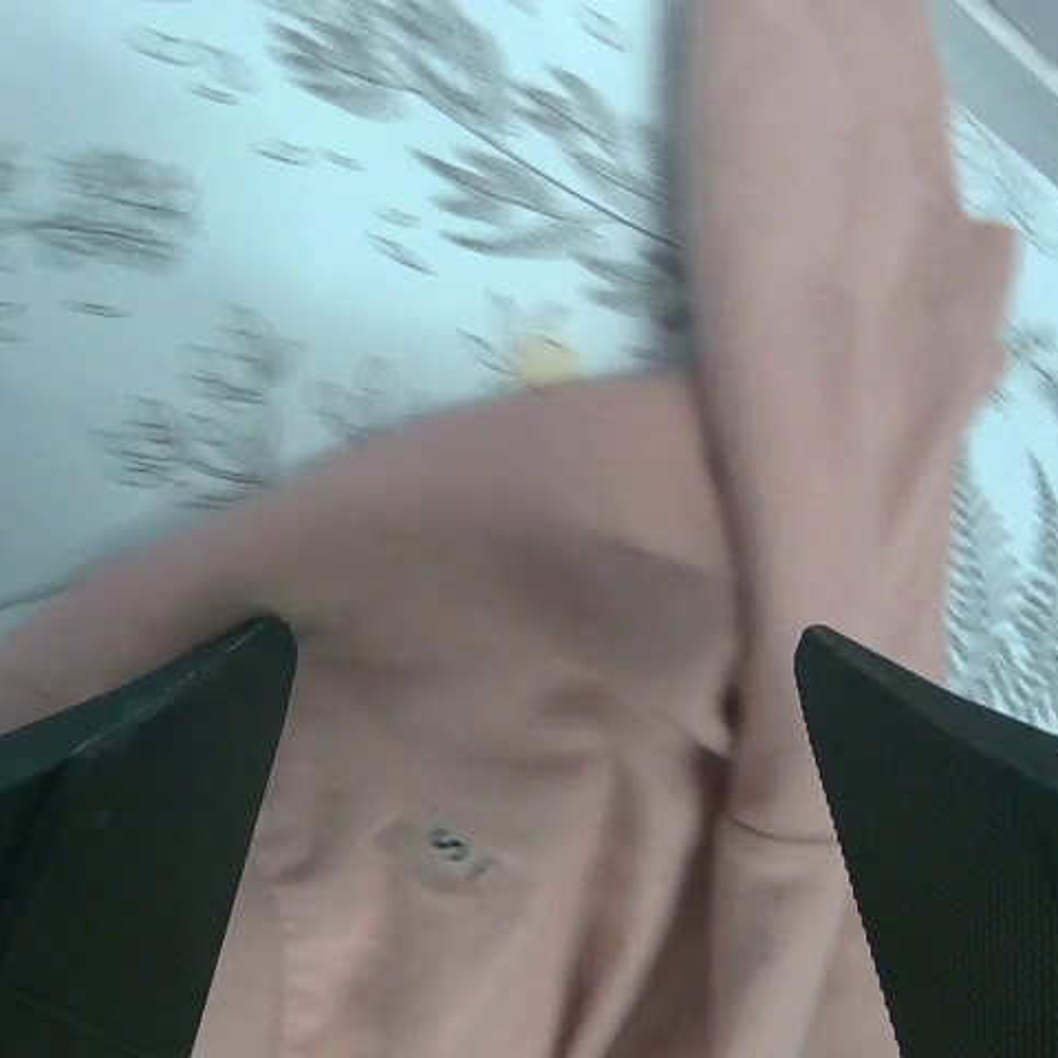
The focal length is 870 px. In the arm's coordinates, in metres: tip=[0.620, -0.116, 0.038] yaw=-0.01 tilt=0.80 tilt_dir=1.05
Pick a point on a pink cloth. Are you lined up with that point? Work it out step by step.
Pink cloth: pixel (549, 596)
Where the gripper would land, going straight down: (500, 617)
Error right in the picture ≈ 0.010 m
Error up in the picture ≈ 0.004 m
Picture right, in the arm's axes = (cos(yaw), sin(yaw)) = (cos(-0.01), sin(-0.01)) = (1.000, -0.010)
Picture up, in the arm's axes = (-sin(yaw), cos(yaw)) = (0.010, 1.000)
Move = error right · picture right + error up · picture up = 0.010 · (1.000, -0.010) + 0.004 · (0.010, 1.000) = (0.010, 0.004) m
New position = tip + move = (0.620, -0.116) + (0.010, 0.004) = (0.630, -0.112) m
Distance to move = √(0.010² + 0.004²) = 0.011 m
Lined up (within 0.02 m)? 0.011 < 0.02, so yes
